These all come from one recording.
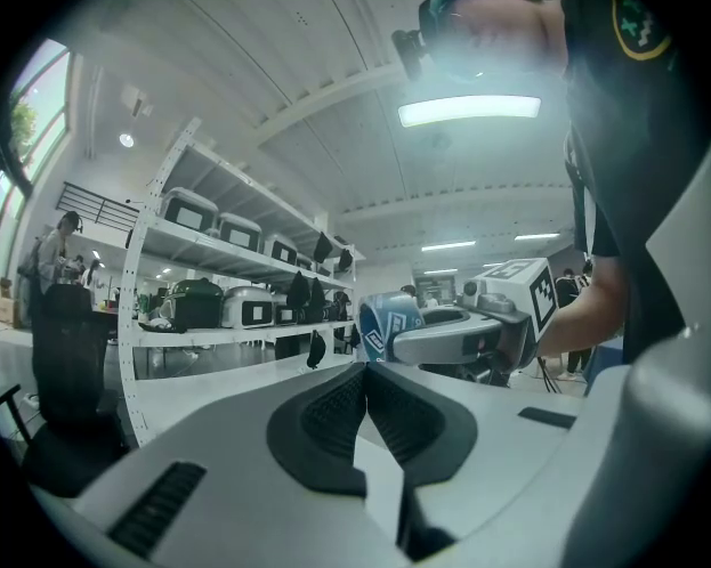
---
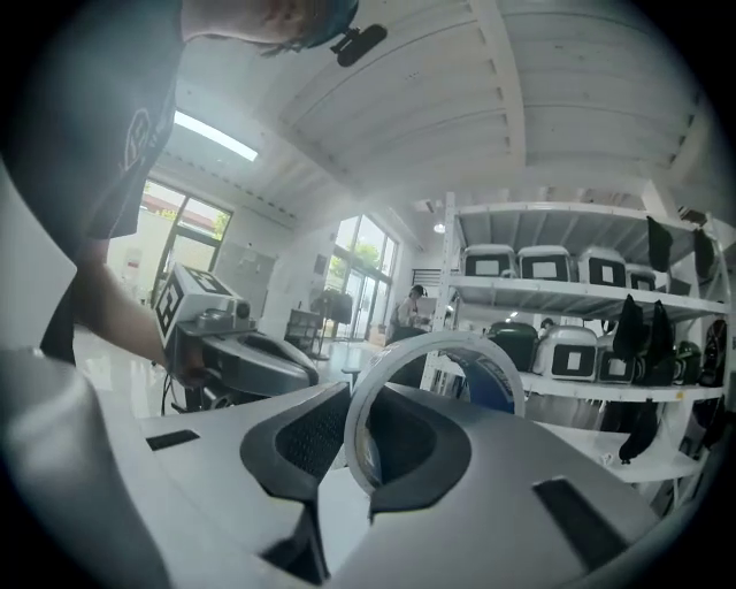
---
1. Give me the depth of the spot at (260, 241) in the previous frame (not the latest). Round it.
1.0 m
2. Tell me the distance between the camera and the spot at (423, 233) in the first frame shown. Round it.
3.7 m
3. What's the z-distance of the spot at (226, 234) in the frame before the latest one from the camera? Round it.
0.8 m
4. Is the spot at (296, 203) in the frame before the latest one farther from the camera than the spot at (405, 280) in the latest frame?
no
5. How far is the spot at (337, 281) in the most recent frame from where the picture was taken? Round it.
4.5 m
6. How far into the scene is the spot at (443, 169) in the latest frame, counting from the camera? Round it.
1.5 m
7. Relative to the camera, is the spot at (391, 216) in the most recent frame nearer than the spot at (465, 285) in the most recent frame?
no
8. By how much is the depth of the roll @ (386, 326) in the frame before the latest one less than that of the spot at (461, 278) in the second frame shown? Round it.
0.6 m
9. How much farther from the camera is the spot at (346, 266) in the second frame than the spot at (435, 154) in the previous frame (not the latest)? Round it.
3.0 m
